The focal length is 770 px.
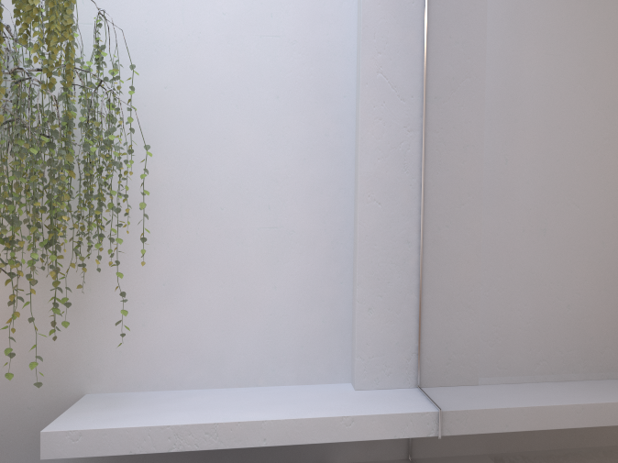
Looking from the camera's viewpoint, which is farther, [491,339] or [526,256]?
[491,339]

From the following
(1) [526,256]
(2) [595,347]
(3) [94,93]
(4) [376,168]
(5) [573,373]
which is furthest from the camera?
(4) [376,168]

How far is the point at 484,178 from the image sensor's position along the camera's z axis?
95.7 inches

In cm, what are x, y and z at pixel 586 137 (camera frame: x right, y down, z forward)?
(59, -20, 159)

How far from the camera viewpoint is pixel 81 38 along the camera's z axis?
3495 mm

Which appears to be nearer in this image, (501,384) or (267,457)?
(501,384)

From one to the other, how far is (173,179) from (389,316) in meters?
1.16

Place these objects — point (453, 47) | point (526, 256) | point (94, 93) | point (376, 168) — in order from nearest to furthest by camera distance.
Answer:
point (526, 256)
point (453, 47)
point (94, 93)
point (376, 168)

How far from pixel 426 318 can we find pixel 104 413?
1343mm

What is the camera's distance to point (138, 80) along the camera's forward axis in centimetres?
368

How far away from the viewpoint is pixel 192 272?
12.1 feet

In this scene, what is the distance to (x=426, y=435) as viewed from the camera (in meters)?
3.03

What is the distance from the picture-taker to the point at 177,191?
3680 millimetres

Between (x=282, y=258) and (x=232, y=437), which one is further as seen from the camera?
(x=282, y=258)

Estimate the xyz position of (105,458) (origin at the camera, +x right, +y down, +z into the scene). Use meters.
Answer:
(-0.87, 1.02, 3.66)

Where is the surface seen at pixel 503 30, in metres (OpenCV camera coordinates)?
(0.56, -0.60, 2.26)

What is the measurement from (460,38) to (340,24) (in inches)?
39.9

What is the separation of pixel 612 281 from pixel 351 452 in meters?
2.49

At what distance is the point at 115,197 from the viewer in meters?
3.67

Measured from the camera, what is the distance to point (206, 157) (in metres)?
3.69

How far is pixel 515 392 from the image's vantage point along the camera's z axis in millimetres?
2038

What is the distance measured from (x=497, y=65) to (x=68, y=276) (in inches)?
86.4

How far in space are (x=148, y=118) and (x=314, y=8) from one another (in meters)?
0.89
